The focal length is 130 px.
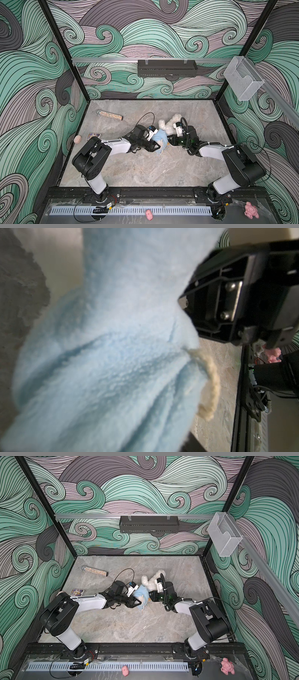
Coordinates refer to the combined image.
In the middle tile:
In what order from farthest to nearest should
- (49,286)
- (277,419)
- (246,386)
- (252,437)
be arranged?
(277,419) > (246,386) > (252,437) > (49,286)

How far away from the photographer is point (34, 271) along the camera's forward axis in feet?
0.42

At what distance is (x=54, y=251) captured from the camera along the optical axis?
14.9 cm

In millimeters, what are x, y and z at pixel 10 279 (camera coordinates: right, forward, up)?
(-141, 114, 58)

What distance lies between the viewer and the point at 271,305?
0.09m

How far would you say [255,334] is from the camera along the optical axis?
4.20 inches

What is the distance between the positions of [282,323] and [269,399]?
1.474 feet

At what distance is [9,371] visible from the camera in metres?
0.10

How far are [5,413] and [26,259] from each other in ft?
0.48

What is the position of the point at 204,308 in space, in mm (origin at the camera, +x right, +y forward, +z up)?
(48, 119, 26)

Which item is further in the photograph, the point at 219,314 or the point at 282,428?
the point at 282,428

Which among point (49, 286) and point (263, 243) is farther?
point (49, 286)

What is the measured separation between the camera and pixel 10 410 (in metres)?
0.09

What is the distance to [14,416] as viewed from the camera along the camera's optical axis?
0.295 ft

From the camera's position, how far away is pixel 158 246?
0.04 m

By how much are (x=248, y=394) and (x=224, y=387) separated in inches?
3.32
